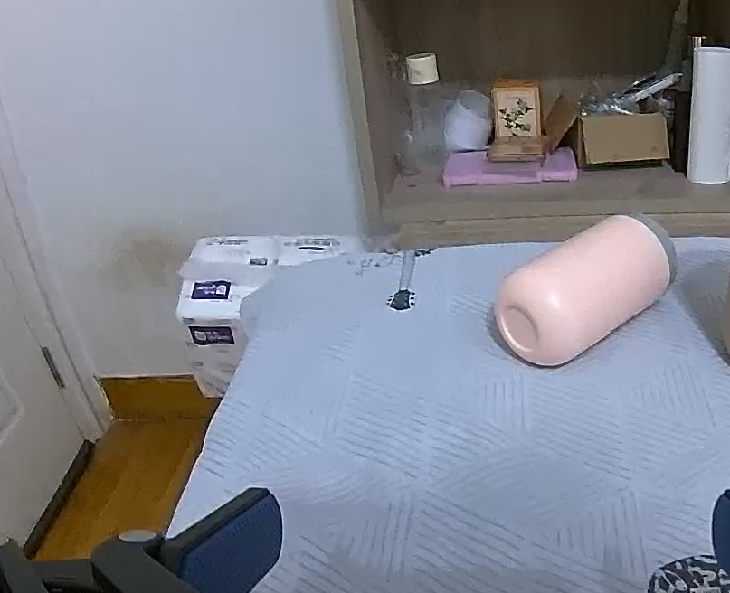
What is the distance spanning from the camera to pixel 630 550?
0.25 m

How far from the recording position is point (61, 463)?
4.719 feet

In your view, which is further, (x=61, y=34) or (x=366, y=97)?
(x=61, y=34)

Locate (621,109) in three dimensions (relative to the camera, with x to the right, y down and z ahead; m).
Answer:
(0.343, -0.262, 0.855)

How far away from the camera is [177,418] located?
1.58m

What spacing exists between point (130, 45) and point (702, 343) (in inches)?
44.42

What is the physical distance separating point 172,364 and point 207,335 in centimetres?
53.0

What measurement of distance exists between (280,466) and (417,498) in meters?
0.08

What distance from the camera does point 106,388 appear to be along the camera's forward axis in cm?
157.9

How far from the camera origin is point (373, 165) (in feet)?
2.68

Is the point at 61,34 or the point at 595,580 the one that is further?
the point at 61,34

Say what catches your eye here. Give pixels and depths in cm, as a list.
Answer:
- pink cup [586,288]: 35.9 cm

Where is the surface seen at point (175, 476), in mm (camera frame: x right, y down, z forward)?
(-428, 385, 1412)

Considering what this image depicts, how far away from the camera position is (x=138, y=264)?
1385 mm

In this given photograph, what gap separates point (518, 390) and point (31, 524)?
132.8cm

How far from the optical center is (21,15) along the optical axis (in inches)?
44.95

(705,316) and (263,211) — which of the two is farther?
(263,211)

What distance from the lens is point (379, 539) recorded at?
286 millimetres
